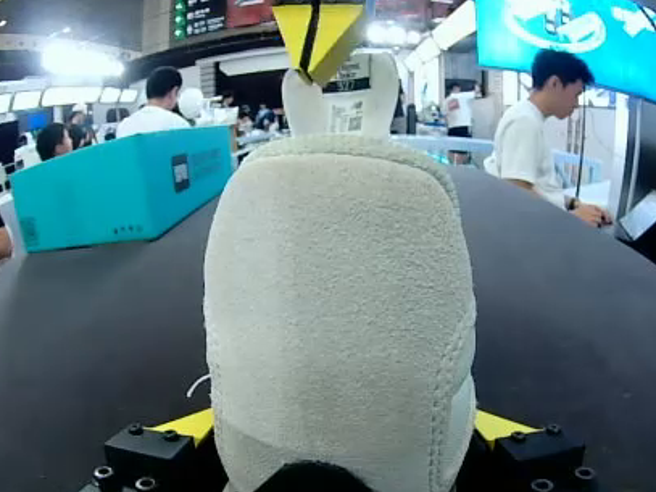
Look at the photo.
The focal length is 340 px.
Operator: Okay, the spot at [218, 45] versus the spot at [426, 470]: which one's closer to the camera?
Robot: the spot at [426, 470]
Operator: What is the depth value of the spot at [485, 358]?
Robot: approximately 0.175 metres
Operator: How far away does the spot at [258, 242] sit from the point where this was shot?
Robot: approximately 0.067 metres
